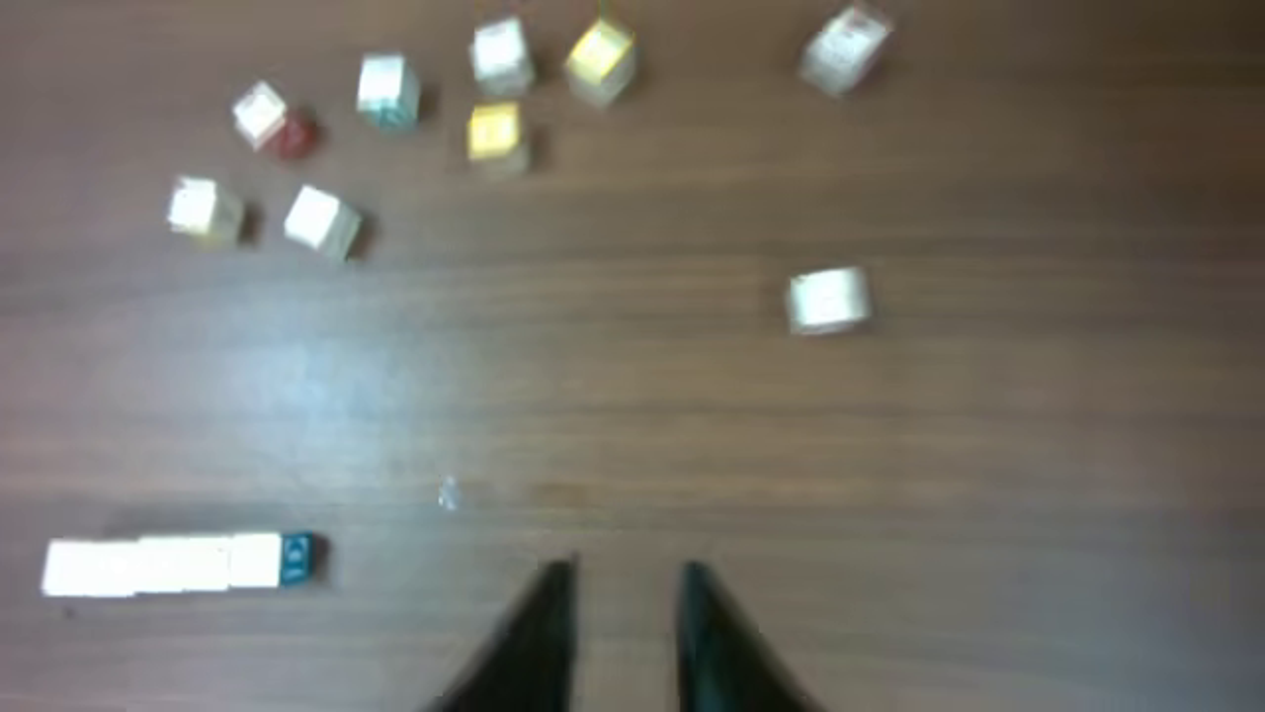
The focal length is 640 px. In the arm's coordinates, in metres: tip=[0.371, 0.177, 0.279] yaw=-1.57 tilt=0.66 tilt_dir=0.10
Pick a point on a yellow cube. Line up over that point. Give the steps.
Yellow cube: at (603, 56)
Where the gripper would land: (667, 523)
Gap right in the picture ≈ -0.040 m
Gap up in the picture ≈ 0.300 m
Picture right, in the arm's axes = (cos(yaw), sin(yaw)) = (cos(-1.57), sin(-1.57)) = (0.001, -1.000)
Picture up, in the arm's axes = (-sin(yaw), cos(yaw)) = (1.000, 0.001)
Move = gap right × picture right + gap up × picture up = -0.040 × (0.001, -1.000) + 0.300 × (1.000, 0.001) = (0.300, 0.040) m
Goal = tip + move = (0.371, 0.177) + (0.300, 0.040) = (0.671, 0.217) m
Length of the move = √(0.300² + 0.040²) = 0.303 m
Lined up before moving (within 0.02 m)? 0.303 ≥ 0.02, so no
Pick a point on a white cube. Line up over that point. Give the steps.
White cube: at (841, 52)
Where the gripper would land: (667, 523)
Gap right in the picture ≈ 0.113 m
Gap up in the picture ≈ 0.292 m
Picture right, in the arm's axes = (cos(yaw), sin(yaw)) = (cos(-1.57), sin(-1.57)) = (0.001, -1.000)
Picture up, in the arm's axes = (-sin(yaw), cos(yaw)) = (1.000, 0.001)
Move = gap right × picture right + gap up × picture up = 0.113 × (0.001, -1.000) + 0.292 × (1.000, 0.001) = (0.292, -0.113) m
Goal = tip + move = (0.371, 0.177) + (0.292, -0.113) = (0.663, 0.064) m
Length of the move = √(0.292² + (-0.113)²) = 0.313 m
Lined up before moving (within 0.02 m)? 0.313 ≥ 0.02, so no
